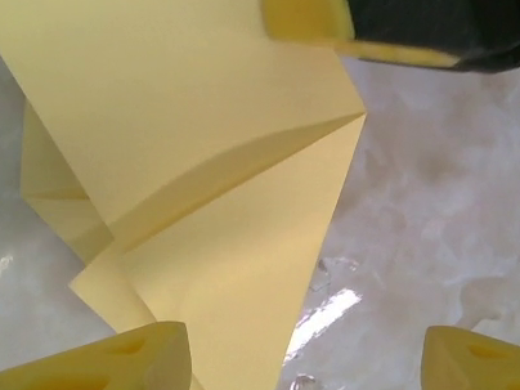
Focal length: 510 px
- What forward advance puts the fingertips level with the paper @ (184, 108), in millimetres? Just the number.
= 77
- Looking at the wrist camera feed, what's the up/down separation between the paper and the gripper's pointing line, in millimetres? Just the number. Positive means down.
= -19
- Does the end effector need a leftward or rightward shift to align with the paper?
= left
